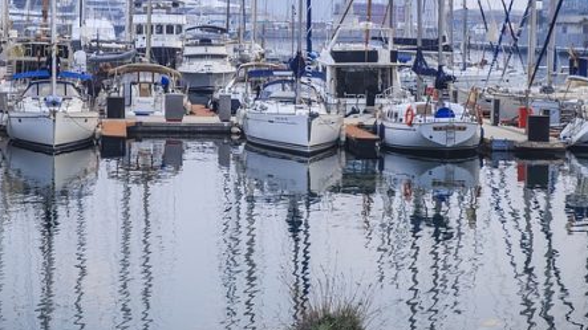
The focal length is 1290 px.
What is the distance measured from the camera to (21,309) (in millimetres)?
21413

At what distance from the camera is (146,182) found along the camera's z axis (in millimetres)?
38852

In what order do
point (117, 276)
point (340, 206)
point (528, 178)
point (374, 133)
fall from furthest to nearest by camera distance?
point (374, 133) > point (528, 178) > point (340, 206) > point (117, 276)

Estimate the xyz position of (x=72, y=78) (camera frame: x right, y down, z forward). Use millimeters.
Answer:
(-9007, -3506, 52434)

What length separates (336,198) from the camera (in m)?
36.6

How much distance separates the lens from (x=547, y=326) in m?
20.9

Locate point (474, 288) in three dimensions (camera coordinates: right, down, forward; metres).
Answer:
(3.36, 2.30, 24.15)

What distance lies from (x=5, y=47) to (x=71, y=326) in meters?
46.6

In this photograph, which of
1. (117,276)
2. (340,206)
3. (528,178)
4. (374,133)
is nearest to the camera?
(117,276)

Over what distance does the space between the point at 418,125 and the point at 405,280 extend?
21.3m

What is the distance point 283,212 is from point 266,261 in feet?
23.4

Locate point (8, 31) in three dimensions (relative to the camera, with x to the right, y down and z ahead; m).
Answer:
(-16.09, -7.56, 72.70)

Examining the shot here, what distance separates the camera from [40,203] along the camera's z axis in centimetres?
3451

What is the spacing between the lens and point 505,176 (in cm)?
4174

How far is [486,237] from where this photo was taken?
99.0ft

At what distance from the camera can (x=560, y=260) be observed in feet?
89.7

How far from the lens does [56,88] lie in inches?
1973

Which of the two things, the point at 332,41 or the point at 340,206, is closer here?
the point at 340,206

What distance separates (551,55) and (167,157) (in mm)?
25206

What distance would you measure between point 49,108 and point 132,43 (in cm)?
2534

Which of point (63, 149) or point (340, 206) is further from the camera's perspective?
point (63, 149)

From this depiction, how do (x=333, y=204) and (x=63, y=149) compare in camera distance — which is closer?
(x=333, y=204)

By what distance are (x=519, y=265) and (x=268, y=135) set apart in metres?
21.6
